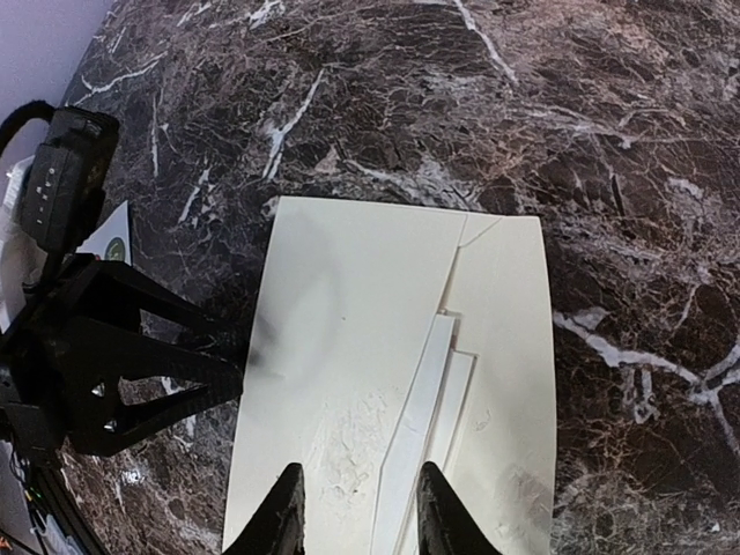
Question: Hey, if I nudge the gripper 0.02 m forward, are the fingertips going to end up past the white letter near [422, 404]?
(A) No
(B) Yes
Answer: A

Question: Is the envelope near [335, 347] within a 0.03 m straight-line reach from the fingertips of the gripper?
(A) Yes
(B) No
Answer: B

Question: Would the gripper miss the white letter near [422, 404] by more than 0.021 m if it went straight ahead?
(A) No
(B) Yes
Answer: B

